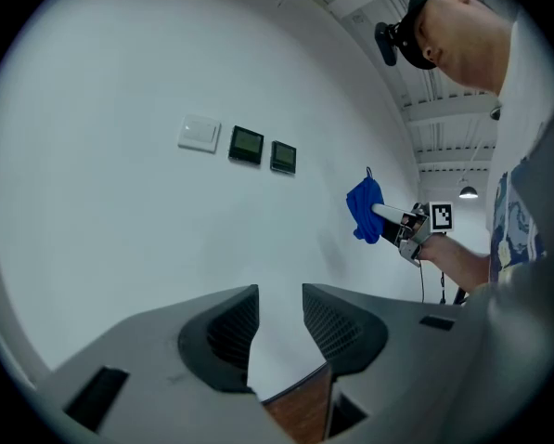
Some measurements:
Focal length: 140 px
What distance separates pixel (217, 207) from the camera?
approx. 32.3 cm
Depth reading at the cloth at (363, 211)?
approx. 29.2 cm
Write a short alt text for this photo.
A wrist-camera view of a white wall with a switch and two dark panels, beside a person using a gripper to hold a blue cloth.
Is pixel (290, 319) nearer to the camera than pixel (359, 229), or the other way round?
pixel (359, 229)
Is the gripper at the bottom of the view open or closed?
Open
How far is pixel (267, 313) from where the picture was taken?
approx. 41.5 cm
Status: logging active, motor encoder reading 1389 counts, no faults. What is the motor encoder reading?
1389 counts
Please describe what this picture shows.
A gripper with two dark jaws points toward a white wall with a light switch and two small dark panels, while a person on the right wearing dark headgear holds a blue cloth with another gripper.
